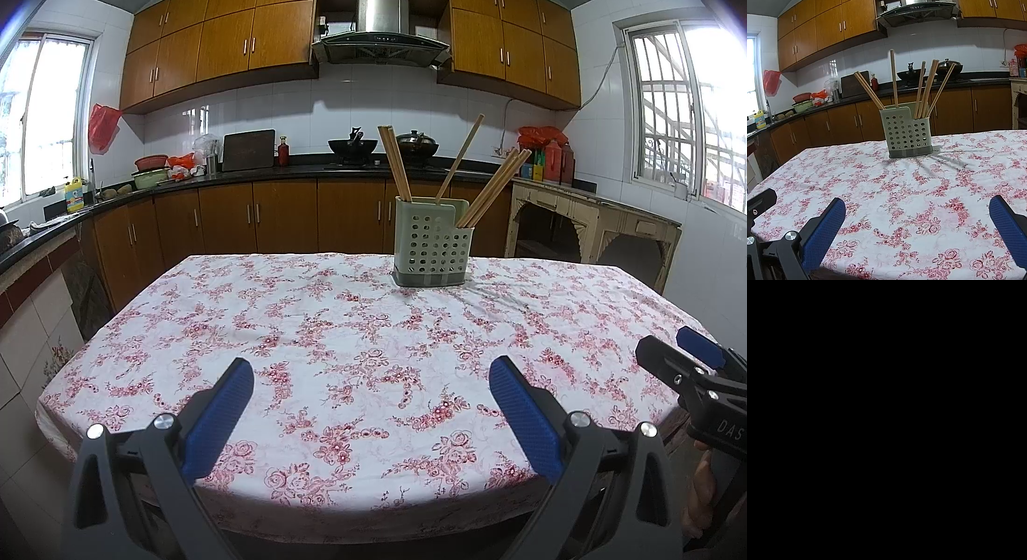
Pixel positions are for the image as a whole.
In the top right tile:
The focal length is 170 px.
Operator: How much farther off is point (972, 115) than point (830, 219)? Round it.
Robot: About 1.4 m.
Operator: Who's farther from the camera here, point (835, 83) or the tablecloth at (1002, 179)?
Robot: Point (835, 83).
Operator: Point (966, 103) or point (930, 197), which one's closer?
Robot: Point (930, 197).
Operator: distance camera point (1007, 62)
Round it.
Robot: About 1.6 m.
